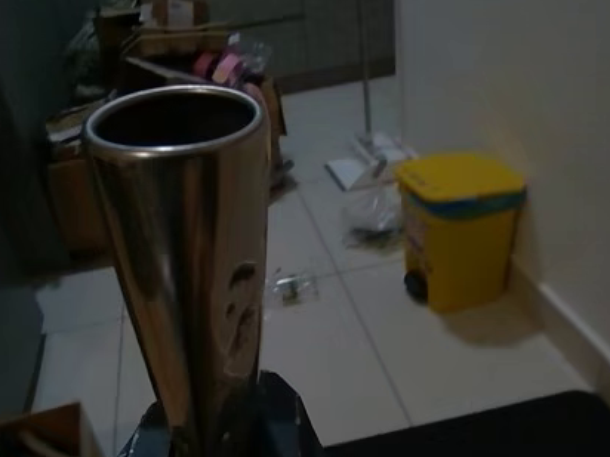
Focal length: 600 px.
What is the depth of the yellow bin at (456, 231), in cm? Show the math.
True span ≈ 21.7 cm
Edge pixels: (406, 236), (514, 226)
Apparent span = √((514 - 406)² + (236 - 226)²) = 108 px
Distance from the camera = focal length × true span / apparent span = 600 × 21.7 / 108 = 120.6 cm
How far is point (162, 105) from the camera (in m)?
0.074
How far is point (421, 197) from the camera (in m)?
1.143
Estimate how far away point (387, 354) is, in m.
1.216
